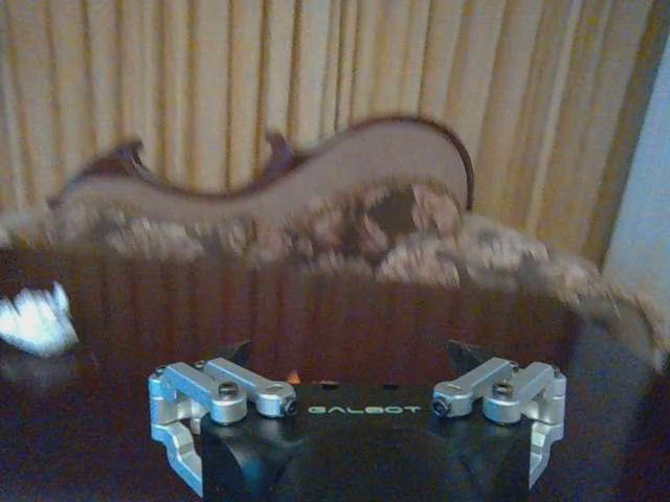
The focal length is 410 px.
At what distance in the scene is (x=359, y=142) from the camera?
158.5 centimetres

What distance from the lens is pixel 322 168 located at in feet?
5.252

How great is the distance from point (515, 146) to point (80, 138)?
7.475ft

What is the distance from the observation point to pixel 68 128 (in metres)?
2.111

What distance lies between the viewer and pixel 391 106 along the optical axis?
207.1cm

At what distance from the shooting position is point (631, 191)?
174.7 centimetres

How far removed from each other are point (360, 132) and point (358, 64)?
631 millimetres

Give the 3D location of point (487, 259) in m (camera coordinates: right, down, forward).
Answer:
(0.422, 0.016, 1.105)

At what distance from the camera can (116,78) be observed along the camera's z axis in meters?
2.034

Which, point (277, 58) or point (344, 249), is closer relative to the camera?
point (344, 249)

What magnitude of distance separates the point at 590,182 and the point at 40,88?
9.490ft

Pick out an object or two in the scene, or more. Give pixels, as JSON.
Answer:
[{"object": "white scrap", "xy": [37, 320]}]

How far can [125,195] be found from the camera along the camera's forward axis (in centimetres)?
158.7

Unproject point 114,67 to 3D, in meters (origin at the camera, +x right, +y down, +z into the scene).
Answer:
(-1.075, -0.929, 2.017)

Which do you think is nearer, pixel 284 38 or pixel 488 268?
pixel 488 268

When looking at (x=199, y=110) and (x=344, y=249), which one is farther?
(x=199, y=110)

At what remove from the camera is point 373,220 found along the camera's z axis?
4.534ft

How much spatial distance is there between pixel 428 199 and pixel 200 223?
2.714ft
